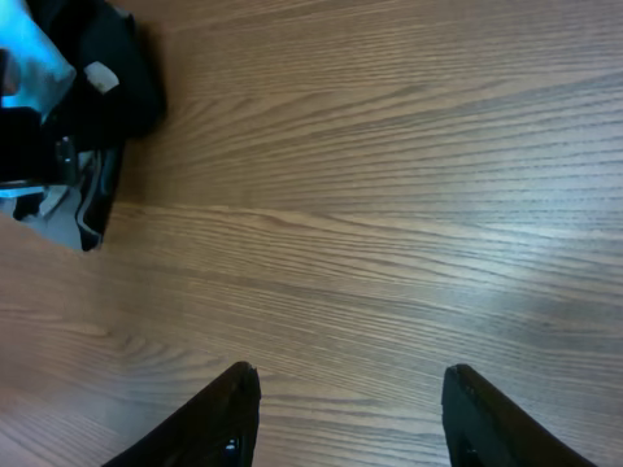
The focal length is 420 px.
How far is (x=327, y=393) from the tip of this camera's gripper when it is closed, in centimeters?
32.3

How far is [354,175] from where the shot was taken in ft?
1.286

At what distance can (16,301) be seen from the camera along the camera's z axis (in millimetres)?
657

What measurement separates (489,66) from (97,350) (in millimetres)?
557

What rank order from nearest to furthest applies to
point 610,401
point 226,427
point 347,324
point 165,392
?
1. point 226,427
2. point 610,401
3. point 347,324
4. point 165,392

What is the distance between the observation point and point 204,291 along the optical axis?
477mm

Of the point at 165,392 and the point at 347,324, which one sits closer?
the point at 347,324

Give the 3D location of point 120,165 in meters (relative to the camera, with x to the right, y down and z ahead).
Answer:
(-0.241, -0.087, 0.556)

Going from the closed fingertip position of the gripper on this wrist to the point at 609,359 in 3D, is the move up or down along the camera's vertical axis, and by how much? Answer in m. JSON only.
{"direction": "down", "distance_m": 0.057}

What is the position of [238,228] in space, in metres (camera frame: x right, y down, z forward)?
(-0.076, -0.005, 0.457)

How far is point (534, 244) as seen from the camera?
12.29 inches

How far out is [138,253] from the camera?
53.2 cm

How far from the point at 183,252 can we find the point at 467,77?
351 mm

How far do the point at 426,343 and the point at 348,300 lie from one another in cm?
8.0

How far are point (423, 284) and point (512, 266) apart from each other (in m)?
0.073

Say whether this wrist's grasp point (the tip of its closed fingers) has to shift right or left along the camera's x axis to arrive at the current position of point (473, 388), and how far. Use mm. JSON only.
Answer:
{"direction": "right", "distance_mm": 21}

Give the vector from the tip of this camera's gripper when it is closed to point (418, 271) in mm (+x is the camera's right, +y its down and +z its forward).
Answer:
(85, -1, 263)

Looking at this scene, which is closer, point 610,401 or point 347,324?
point 610,401

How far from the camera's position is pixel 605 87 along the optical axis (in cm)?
29.2

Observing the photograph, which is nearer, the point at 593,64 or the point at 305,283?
the point at 593,64

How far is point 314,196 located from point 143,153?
9.87 inches

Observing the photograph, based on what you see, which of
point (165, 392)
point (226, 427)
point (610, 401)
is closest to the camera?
point (226, 427)

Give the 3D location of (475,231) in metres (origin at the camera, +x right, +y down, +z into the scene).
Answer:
(0.135, -0.002, 0.335)

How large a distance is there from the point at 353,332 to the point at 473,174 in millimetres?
176

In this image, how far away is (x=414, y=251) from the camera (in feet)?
1.181

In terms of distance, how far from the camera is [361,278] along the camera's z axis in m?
0.384

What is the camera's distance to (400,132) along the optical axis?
14.62 inches
